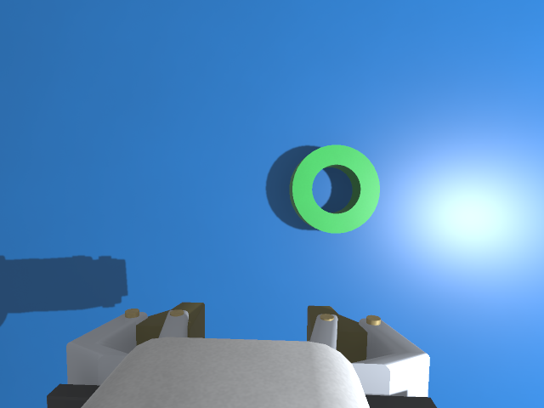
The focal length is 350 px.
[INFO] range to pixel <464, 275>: 252 millimetres
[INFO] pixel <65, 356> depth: 237 millimetres
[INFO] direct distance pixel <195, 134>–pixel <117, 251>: 95 millimetres
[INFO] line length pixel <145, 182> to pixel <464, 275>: 235 millimetres
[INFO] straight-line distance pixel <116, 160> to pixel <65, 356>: 138 millimetres
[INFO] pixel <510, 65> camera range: 253 millimetres
